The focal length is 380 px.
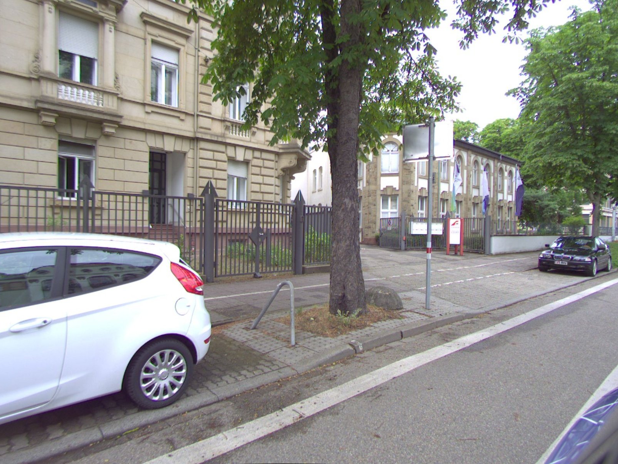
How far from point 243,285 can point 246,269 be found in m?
2.51

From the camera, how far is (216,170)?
15.5 m

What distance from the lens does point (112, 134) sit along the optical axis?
506 inches

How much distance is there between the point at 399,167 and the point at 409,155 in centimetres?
1951

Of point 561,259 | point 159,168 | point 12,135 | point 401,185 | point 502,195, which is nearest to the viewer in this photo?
point 12,135

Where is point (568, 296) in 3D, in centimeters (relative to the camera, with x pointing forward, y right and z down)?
(941, 606, 146)

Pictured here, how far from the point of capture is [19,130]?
11.0 m

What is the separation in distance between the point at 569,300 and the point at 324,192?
28620 millimetres

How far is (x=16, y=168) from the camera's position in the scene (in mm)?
10929

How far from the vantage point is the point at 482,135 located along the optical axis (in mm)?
51028

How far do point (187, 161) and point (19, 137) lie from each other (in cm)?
547

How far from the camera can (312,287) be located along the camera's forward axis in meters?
9.00

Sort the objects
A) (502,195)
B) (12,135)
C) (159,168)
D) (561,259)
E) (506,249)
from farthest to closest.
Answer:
1. (502,195)
2. (506,249)
3. (159,168)
4. (561,259)
5. (12,135)

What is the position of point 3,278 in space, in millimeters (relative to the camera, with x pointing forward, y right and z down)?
(3486, -2913, 425)

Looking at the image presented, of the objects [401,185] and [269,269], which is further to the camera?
[401,185]

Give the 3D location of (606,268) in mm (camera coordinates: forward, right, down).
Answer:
(16321, 11994, 1435)

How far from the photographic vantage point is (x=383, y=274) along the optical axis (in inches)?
466

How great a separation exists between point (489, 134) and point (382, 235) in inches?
1262

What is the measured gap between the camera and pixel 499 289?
33.2 feet

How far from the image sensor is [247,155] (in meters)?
16.6

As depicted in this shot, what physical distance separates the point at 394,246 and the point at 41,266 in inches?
836

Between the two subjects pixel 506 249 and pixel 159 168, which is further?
pixel 506 249

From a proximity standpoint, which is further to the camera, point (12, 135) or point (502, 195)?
point (502, 195)
